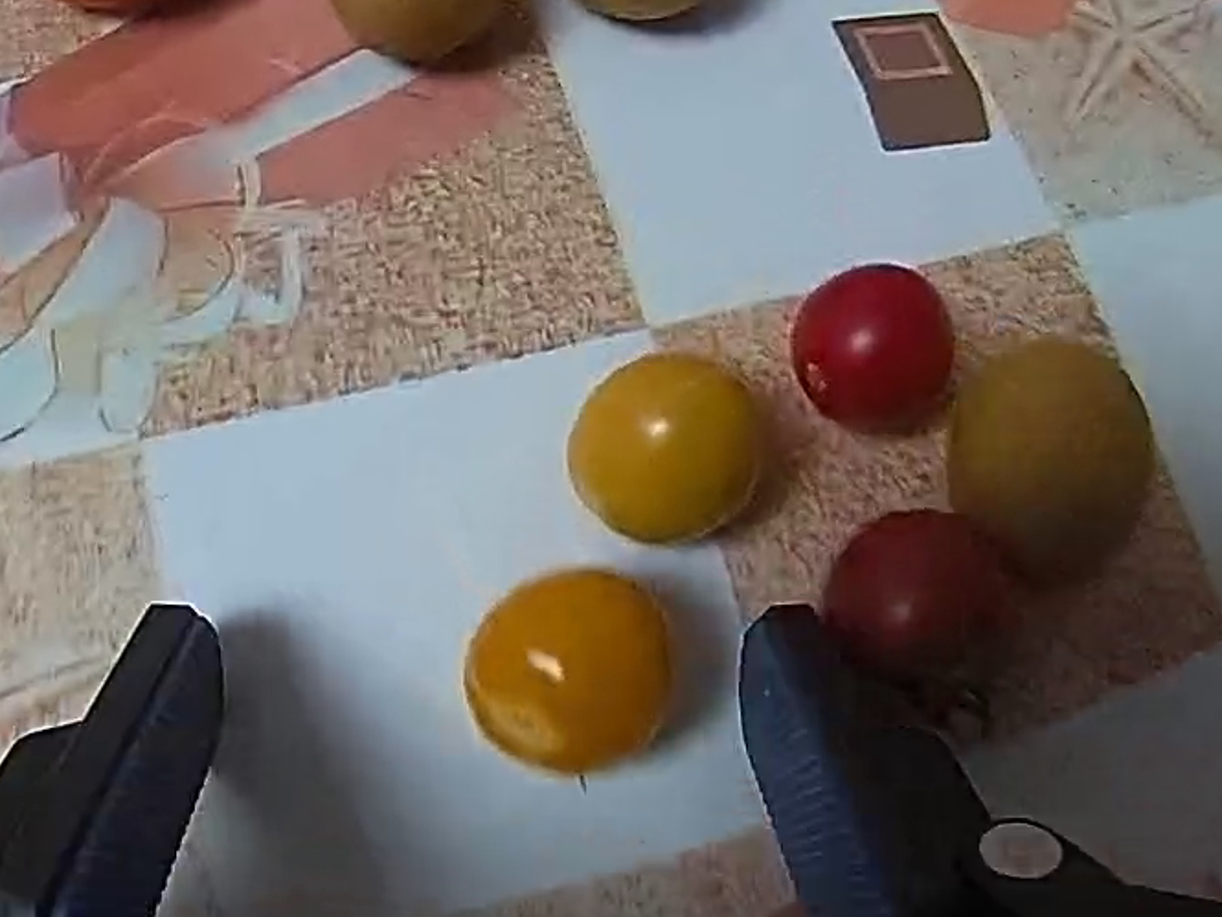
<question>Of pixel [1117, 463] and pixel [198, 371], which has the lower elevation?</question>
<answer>pixel [198, 371]</answer>
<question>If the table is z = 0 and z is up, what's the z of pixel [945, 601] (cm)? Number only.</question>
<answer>1.9</answer>
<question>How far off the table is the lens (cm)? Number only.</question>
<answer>13.1</answer>
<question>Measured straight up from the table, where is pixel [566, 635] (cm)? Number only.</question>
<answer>1.9</answer>
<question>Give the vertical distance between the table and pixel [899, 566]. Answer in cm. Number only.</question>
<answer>1.8</answer>
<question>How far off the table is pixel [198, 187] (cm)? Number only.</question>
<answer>0.0</answer>
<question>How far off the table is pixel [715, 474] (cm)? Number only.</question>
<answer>1.5</answer>
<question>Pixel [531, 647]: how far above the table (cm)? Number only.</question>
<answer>1.8</answer>
